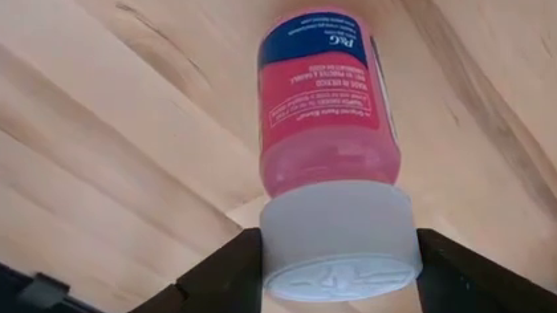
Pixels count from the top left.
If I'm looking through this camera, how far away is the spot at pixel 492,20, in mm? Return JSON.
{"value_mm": 123}
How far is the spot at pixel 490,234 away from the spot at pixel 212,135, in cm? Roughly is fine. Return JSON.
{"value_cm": 13}
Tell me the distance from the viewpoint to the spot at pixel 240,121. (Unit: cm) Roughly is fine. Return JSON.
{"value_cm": 17}
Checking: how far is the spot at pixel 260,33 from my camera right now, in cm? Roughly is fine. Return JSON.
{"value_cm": 14}
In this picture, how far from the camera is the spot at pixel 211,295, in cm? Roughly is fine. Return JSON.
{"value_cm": 7}
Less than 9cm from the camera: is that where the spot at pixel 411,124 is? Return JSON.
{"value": false}
